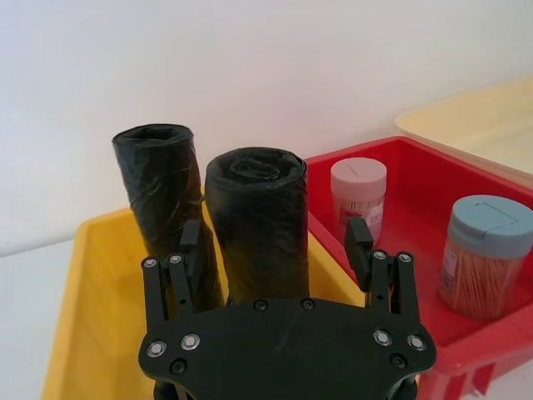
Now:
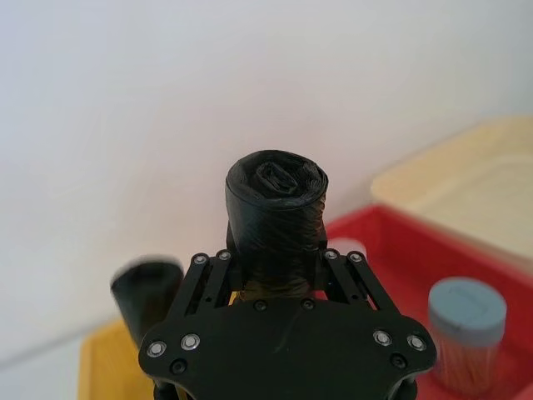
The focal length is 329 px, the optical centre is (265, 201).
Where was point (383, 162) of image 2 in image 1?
[412, 96]
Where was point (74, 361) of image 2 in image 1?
[72, 255]
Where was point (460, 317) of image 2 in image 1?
[487, 225]
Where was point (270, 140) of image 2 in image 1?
[294, 49]
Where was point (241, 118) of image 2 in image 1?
[267, 17]
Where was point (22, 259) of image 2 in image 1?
[23, 140]
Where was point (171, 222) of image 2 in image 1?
hidden
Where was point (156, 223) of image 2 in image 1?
hidden
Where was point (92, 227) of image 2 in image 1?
[97, 116]
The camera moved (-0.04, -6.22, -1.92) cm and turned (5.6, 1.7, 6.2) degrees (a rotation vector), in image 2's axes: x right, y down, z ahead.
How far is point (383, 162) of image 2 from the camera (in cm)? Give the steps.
Same point in image 1: (412, 96)
Lens distortion: small
With the camera's turn undone = (412, 96) rotated by (-5.6, -1.7, -6.2) degrees = (387, 117)
Shift in y = 117 − 162 = -45 px
Pixels from centre = 117 − 201 = -84 px
Depth = (focal length × move down − pixels from centre × move ahead) / shift = (329 × (-6.22) − (-84) × (-1.92)) / (-45) = (-2046.38 − 161.28) / (-45) = -2207.66 / (-45) = 49.1 cm
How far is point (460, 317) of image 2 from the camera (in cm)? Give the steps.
Same point in image 1: (487, 225)
Lens distortion: small
With the camera's turn undone = (487, 225) rotated by (-5.6, -1.7, -6.2) degrees = (478, 233)
Shift in y = 233 − 317 = -84 px
Pixels from centre = 233 − 201 = 32 px
Depth = (focal length × move down − pixels from centre × move ahead) / shift = (329 × (-6.22) − 32 × (-1.92)) / (-84) = (-2046.38 − (-61.44)) / (-84) = -1984.94 / (-84) = 23.6 cm
